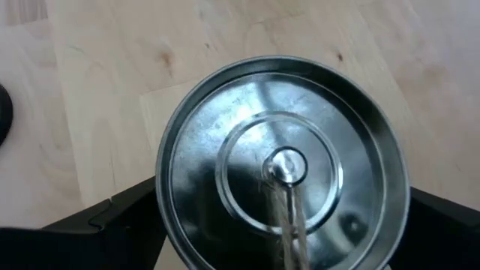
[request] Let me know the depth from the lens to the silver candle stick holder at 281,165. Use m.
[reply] 0.082 meters
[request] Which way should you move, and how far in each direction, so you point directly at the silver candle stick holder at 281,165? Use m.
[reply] 0.003 meters to the right, then 0.018 meters up
